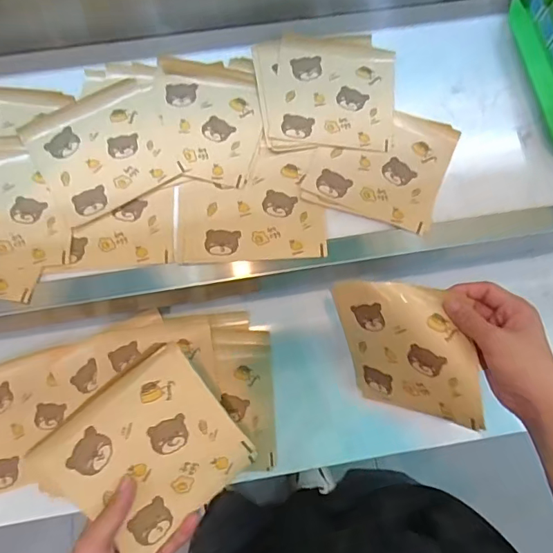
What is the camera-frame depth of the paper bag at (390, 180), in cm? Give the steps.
Edges: (313, 154), (439, 191)
Physical span parallel to the image plane: about 14.7 cm
Span in the image = sqrt((439 - 313)^2 + (191 - 154)^2) = 131 px
Focal length: about 480 px
Depth = focal length * physical span / span in the image = 480 * 14.7 / 131 = 53.9 cm
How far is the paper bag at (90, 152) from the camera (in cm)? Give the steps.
Edges: (22, 143), (154, 80)
Physical span parallel to the image plane: about 16.6 cm
Span in the image = sqrt((154 - 22)^2 + (143 - 80)^2) = 146 px
Depth = focal length * physical span / span in the image = 480 * 16.6 / 146 = 54.6 cm
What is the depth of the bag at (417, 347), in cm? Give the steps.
Edges: (334, 285), (484, 428)
Physical span parallel to the image plane: about 20.8 cm
Span in the image = sqrt((484 - 334)^2 + (428 - 285)^2) = 207 px
Depth = focal length * physical span / span in the image = 480 * 20.8 / 207 = 48.2 cm
